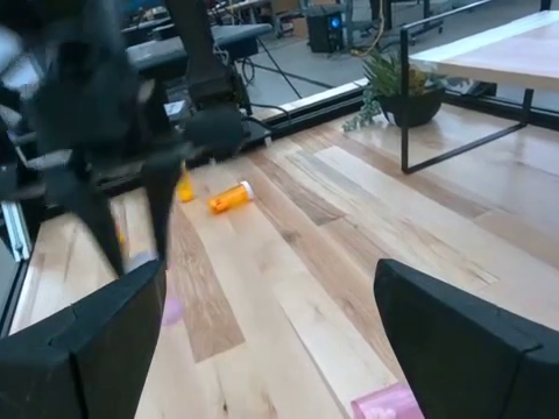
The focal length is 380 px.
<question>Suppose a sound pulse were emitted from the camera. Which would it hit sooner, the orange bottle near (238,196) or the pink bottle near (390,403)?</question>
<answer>the pink bottle</answer>
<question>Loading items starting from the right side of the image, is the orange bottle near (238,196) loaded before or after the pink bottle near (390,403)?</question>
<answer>after</answer>
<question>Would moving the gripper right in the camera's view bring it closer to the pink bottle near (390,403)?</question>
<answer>yes</answer>
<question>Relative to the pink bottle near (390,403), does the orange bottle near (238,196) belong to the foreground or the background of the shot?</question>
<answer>the background</answer>
